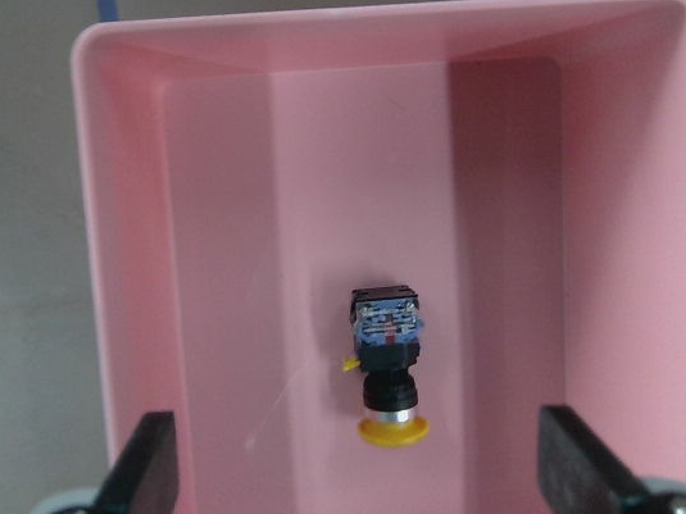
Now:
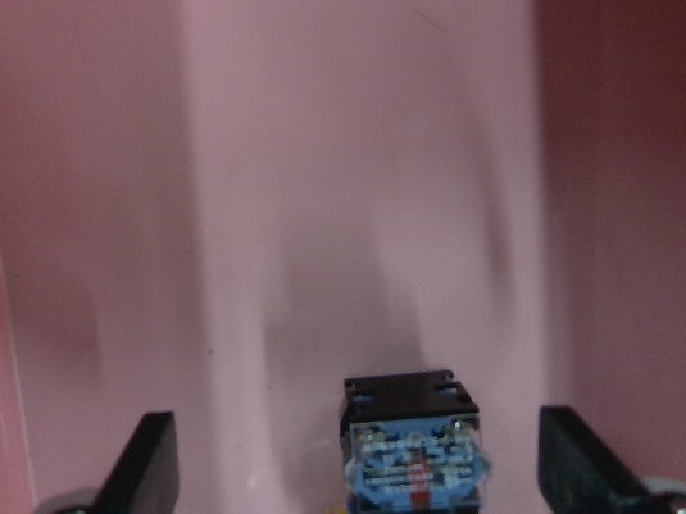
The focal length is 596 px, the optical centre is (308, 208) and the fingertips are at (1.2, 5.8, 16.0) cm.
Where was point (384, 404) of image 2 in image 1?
[372, 295]
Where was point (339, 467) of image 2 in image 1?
[349, 331]
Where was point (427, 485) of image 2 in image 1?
[393, 332]
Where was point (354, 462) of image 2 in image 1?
[358, 322]
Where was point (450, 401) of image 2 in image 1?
[405, 293]
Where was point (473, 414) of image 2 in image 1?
[416, 298]
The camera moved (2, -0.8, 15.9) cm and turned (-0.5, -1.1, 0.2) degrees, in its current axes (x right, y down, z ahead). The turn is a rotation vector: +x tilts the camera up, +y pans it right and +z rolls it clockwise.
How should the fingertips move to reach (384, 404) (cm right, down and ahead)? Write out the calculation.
Match in image 1: (372, 295)
Lens distortion: small
Corrected for the turn = (372, 295) rotated by (0.5, 1.1, -0.2) degrees = (384, 290)
Parallax in y = 290 - 404 = -114 px
Pixels from centre = 290 - 208 = 82 px
Depth = (focal length * move down - pixels from centre * move ahead) / parallax = (596 * (-0.8) - 82 * 15.9) / (-114) = (-476.8 - 1303.8) / (-114) = -1780.6 / (-114) = 15.6 cm
Right of the camera = (x - centre x) * depth / focal length = (384 - 308) * 15.6 / 596 = 2.0 cm
Down from the camera = (y - centre y) * depth / focal length = (404 - 208) * 15.6 / 596 = 5.1 cm
From the fingertips = (right, down, depth) - fingertips = (2.0, 5.1, 15.6) - (1.2, 5.8, 16.0) = (0.8, -0.7, -0.4) cm
Would the fingertips close on that exact spot? yes
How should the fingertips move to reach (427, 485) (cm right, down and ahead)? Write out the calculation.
Match in image 1: (393, 332)
Lens distortion: small
Corrected for the turn = (393, 332) rotated by (0.5, 1.1, -0.2) degrees = (405, 327)
Parallax in y = 327 - 485 = -158 px
Pixels from centre = 327 - 208 = 119 px
Depth = (focal length * move down - pixels from centre * move ahead) / parallax = (596 * (-0.8) - 119 * 15.9) / (-158) = (-476.8 - 1892.1) / (-158) = -2368.9 / (-158) = 15.0 cm
Right of the camera = (x - centre x) * depth / focal length = (427 - 308) * 15.0 / 596 = 3.0 cm
Down from the camera = (y - centre y) * depth / focal length = (485 - 208) * 15.0 / 596 = 7.0 cm
From the fingertips = (right, down, depth) - fingertips = (3.0, 7.0, 15.0) - (1.2, 5.8, 16.0) = (1.8, 1.2, -1.0) cm
Would the fingertips close on that exact spot? maybe
